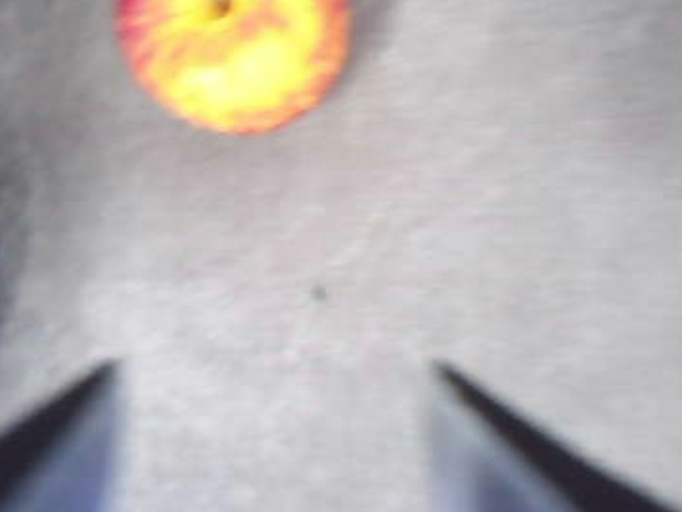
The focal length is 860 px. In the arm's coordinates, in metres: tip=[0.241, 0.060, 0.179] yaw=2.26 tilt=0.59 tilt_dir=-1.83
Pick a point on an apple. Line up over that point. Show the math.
Apple: pixel (232, 10)
Going straight down, the gripper lands at: (459, 338)
Offset right in the image: about -0.056 m
Offset up in the image: about 0.099 m
Image right, in the arm's axes = (cos(yaw), sin(yaw)) = (cos(2.26), sin(2.26)) = (-0.636, 0.772)
Image up, in the arm's axes = (-sin(yaw), cos(yaw)) = (-0.772, -0.636)
Move = offset right * image right + offset up * image up = -0.056 * (-0.636, 0.772) + 0.099 * (-0.772, -0.636) = (-0.041, -0.106) m
Target = tip + move = (0.241, 0.060) + (-0.041, -0.106) = (0.200, -0.046) m
Length of the move = sqrt((-0.041)^2 + (-0.106)^2) = 0.114 m
Lined up to begin with (within 0.02 m)? 0.114 >= 0.02, so no
